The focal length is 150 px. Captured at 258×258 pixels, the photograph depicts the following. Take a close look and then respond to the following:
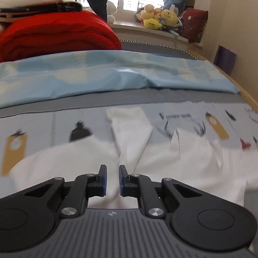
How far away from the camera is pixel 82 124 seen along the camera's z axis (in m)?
0.361

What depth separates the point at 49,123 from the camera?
34.3cm

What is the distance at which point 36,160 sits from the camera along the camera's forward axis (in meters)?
0.264

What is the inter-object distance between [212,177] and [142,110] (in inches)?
10.84

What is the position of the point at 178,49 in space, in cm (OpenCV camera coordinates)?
(46.2, -70.4, 114.3)

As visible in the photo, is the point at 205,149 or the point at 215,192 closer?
the point at 215,192

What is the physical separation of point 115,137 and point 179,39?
3.982 ft

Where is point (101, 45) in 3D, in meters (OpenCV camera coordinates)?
(-0.107, -0.347, 0.534)

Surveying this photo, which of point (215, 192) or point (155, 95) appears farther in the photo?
point (155, 95)

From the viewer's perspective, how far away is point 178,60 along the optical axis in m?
0.753

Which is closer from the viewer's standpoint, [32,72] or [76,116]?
[76,116]

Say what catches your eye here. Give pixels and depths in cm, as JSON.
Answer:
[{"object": "bent sleeve", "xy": [129, 131], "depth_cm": 37.4}]

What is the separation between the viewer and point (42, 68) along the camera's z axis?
47.0cm

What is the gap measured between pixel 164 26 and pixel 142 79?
0.946 m

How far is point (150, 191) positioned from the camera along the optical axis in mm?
83

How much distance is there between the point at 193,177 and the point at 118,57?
52.6 centimetres

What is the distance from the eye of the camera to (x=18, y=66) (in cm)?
43.3

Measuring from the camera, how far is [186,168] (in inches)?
12.74
